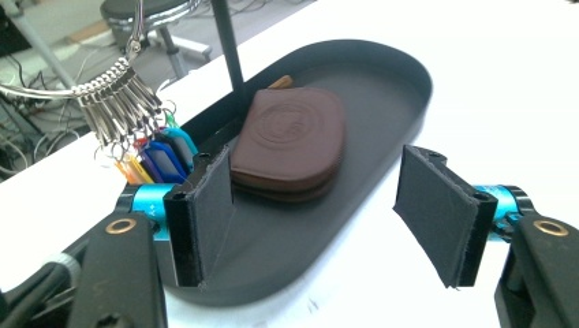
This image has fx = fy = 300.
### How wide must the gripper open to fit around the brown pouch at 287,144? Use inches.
3.2 inches.

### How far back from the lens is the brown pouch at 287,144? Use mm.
228 millimeters.

